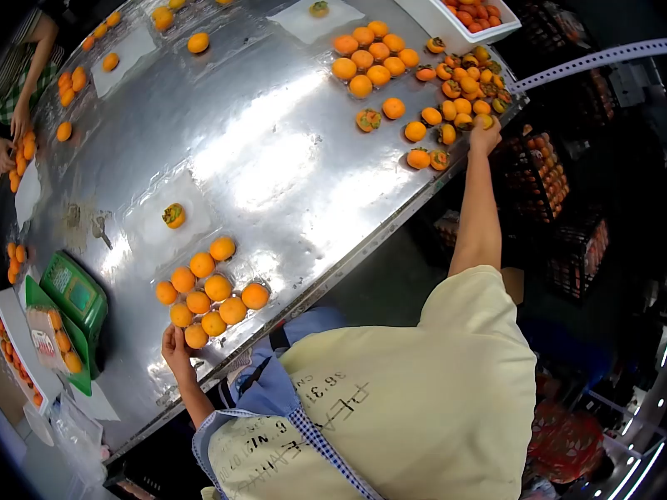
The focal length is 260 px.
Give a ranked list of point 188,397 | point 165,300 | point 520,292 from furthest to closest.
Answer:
point 520,292 > point 165,300 > point 188,397

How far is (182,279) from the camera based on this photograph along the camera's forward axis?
0.43 metres

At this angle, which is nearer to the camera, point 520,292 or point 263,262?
point 263,262

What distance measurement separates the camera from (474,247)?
0.34 m

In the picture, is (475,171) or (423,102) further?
(423,102)

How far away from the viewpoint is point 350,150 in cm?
49.4

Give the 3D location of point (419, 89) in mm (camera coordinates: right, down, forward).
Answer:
(200, -380, 495)

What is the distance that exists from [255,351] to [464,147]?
24.89 inches

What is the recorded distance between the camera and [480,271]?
274mm

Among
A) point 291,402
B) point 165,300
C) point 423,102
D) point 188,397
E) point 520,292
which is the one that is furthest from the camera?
point 520,292

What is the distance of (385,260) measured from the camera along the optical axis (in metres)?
1.37

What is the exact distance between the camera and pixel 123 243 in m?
0.42

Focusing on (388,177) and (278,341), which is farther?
(388,177)

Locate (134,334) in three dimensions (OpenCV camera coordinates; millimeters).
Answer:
(-471, 200, 446)

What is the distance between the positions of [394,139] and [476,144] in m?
0.18

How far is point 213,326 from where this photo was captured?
0.44 metres

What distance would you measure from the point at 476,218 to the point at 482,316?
201mm

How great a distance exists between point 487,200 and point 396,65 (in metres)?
0.36

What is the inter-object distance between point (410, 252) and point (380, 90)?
42.17 inches

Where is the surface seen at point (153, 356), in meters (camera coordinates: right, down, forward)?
(-0.429, 0.251, 0.461)

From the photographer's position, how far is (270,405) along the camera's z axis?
0.750 ft

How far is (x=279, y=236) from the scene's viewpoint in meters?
0.49

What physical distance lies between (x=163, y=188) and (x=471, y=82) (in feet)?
2.38
